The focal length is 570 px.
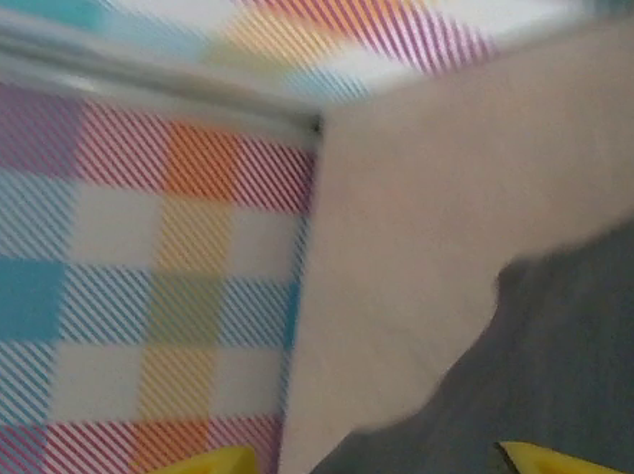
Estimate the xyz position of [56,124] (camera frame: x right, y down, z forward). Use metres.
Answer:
(-0.270, -0.117, 0.615)

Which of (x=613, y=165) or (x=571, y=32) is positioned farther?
(x=571, y=32)

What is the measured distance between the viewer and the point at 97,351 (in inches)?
25.07

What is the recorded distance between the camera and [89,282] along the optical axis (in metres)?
0.632

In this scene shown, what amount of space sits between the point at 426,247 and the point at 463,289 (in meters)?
0.060

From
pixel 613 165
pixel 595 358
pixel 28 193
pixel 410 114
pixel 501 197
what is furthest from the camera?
pixel 28 193

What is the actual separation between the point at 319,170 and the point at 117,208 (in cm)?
23.0

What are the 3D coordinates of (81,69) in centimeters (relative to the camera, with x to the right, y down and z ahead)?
(-24.0, -17.1, 60.3)

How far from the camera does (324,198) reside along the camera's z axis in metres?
0.646

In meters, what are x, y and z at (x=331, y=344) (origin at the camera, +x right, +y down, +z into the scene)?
(0.016, 0.113, 0.591)

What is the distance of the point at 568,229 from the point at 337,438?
1.081ft

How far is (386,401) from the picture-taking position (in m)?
0.491

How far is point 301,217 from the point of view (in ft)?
2.438

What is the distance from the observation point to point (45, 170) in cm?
61.1

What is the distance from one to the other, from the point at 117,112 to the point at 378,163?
11.78 inches

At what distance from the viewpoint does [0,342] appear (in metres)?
0.595

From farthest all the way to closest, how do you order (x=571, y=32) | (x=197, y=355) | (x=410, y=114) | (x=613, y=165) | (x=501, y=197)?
(x=197, y=355) > (x=410, y=114) > (x=501, y=197) > (x=571, y=32) > (x=613, y=165)

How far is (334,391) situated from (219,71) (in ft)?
1.158

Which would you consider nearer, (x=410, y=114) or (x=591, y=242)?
(x=591, y=242)

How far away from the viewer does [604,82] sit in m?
0.332

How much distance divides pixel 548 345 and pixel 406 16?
0.822ft

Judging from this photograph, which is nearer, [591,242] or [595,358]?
[595,358]

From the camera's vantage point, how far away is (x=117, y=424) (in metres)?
0.647
